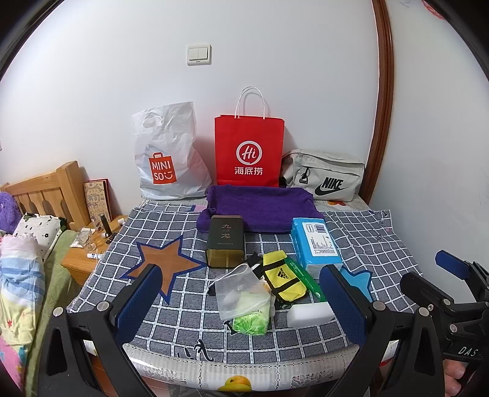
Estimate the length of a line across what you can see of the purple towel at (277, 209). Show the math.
Actual size ~ 33.9 cm
Opposite edges: (206, 208), (316, 210)
Size in the image = sqrt((316 - 206)**2 + (210 - 208)**2) = 110 px
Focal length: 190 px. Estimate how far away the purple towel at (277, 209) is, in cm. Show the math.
Depth = focal length * actual size / size in the image = 190 * 33.9 / 110 = 58.6 cm
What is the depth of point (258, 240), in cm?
48.0
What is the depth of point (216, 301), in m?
0.310
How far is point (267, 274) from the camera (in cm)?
33.1
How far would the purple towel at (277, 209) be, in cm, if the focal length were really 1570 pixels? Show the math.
Depth = focal length * actual size / size in the image = 1570 * 33.9 / 110 = 483.8 cm
